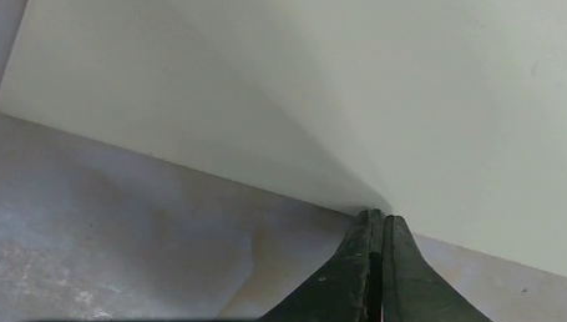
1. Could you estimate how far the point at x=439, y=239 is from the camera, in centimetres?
Around 15.8 cm.
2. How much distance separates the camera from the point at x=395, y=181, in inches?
The camera is 5.9 in from the point at x=395, y=181.
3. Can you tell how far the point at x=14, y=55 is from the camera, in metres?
Approximately 0.122 m.
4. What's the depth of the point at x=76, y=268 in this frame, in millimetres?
I'd say 137 mm.
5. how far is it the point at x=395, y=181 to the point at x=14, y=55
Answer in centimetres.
Roughly 9.4 cm in a straight line.
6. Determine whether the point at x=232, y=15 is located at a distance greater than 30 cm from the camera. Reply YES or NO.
NO
